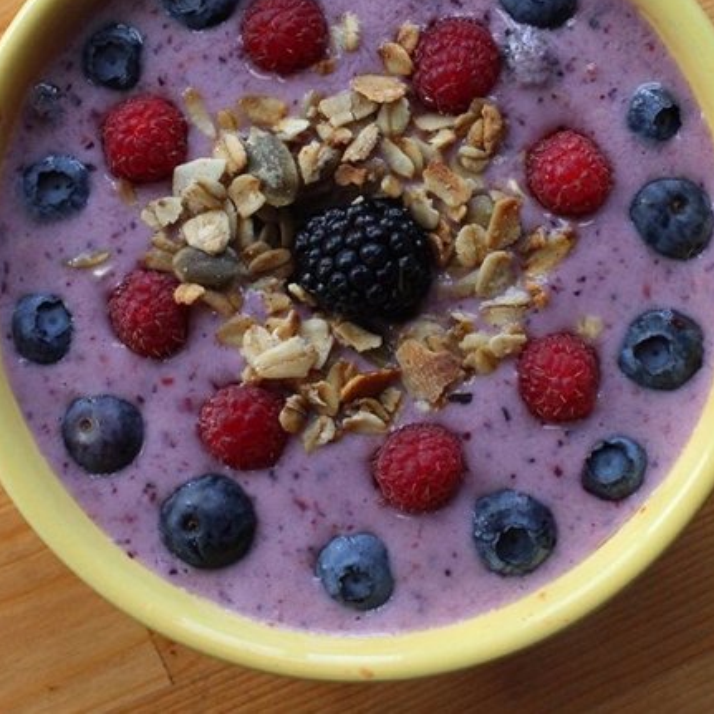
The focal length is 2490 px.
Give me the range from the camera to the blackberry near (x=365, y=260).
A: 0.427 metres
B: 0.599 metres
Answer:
A
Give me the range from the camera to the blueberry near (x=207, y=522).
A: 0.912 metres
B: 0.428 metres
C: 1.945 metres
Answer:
B
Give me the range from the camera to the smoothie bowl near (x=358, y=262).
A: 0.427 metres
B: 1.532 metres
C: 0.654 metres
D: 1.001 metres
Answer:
A
